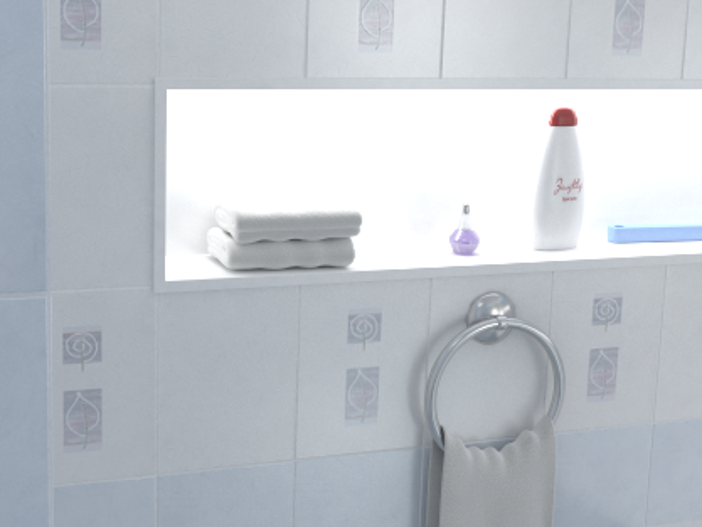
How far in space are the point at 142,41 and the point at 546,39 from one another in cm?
74

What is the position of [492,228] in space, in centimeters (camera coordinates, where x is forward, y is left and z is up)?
(294, -28, 7)

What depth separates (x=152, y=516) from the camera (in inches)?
101

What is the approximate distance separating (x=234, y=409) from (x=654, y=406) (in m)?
0.88

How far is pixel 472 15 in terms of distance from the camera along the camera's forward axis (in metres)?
2.62

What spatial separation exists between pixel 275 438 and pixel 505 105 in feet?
2.62

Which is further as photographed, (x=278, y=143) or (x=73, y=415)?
(x=278, y=143)

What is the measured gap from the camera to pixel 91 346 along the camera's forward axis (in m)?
2.47

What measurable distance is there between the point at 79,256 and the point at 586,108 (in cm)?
110

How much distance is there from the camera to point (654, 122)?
119 inches

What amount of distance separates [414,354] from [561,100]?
616 millimetres

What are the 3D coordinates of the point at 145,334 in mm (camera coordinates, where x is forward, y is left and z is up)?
(2501, 343, -118)

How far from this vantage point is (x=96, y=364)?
8.13 ft

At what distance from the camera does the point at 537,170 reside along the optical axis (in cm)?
284

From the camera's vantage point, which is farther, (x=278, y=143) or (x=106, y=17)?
(x=278, y=143)

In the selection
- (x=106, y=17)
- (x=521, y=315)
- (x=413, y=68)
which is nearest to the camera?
(x=106, y=17)

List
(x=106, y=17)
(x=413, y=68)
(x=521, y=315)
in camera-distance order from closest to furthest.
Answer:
1. (x=106, y=17)
2. (x=413, y=68)
3. (x=521, y=315)

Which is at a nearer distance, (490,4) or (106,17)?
(106,17)

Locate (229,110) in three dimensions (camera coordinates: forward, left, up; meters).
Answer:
(2.68, 0.22, 0.27)

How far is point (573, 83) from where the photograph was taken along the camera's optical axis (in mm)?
2717

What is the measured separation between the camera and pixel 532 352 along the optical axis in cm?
281

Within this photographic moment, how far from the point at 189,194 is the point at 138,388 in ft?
1.24

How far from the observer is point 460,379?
2755mm
